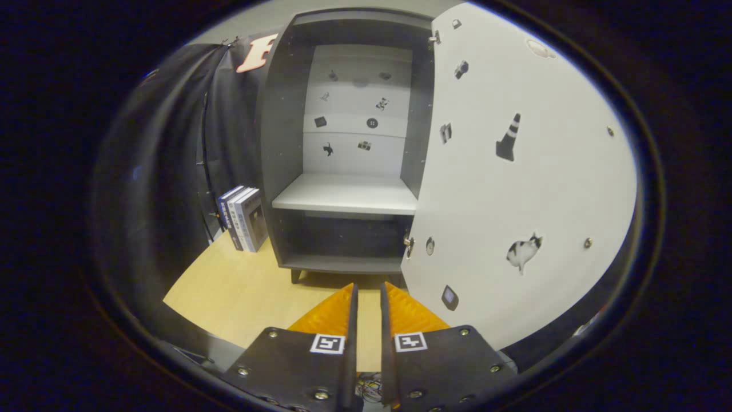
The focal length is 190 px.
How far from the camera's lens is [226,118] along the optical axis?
56.4cm

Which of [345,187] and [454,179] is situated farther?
[345,187]

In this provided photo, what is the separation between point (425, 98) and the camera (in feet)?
1.224

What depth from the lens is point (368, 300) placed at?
1.625ft

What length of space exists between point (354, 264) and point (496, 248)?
390 millimetres

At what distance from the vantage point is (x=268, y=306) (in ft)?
1.408

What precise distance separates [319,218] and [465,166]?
0.584m

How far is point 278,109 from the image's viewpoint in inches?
13.53

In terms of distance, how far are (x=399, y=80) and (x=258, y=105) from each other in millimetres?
487

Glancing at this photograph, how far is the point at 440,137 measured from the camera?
30.0cm

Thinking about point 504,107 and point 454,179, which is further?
point 454,179

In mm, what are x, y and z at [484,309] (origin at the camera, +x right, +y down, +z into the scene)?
(138, 132, 165)

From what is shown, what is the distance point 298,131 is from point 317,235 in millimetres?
399

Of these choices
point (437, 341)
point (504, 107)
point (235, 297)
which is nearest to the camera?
point (437, 341)

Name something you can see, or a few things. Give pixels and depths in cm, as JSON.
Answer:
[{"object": "table", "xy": [241, 292], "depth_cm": 45.3}]

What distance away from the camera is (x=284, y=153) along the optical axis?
44.6cm

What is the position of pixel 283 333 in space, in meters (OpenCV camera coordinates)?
(-0.041, 0.065, 0.064)

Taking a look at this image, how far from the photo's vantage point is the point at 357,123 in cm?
56.9
